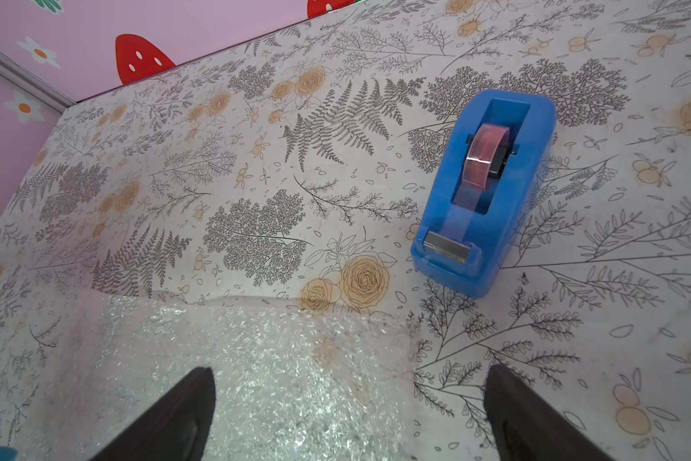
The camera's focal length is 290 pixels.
To reach the bubble wrap at pixel <313, 375>, which way would the dark blue tape dispenser need to slide across the image, right or left?
left
To reach the bubble wrap at pixel <313, 375>, which vertical direction in the picture must the dark blue tape dispenser travel?
down
